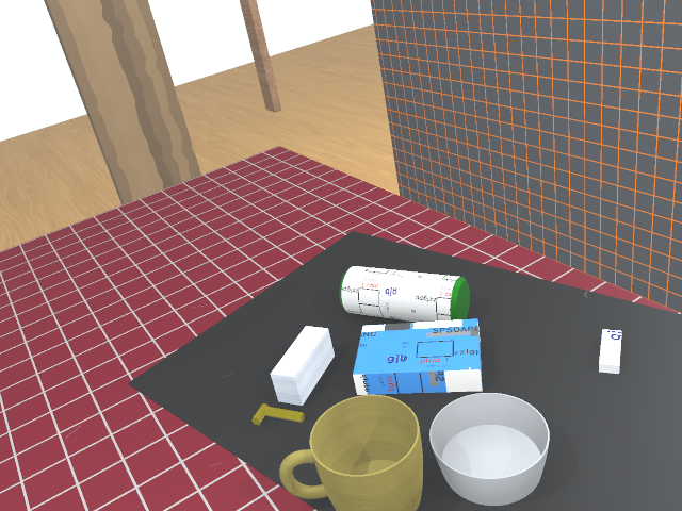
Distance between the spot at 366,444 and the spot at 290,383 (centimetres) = 10.5
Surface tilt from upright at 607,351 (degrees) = 90
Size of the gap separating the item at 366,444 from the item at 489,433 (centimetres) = 0.8
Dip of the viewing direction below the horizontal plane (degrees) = 29
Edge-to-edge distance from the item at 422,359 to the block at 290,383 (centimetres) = 3.2
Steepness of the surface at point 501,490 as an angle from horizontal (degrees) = 80
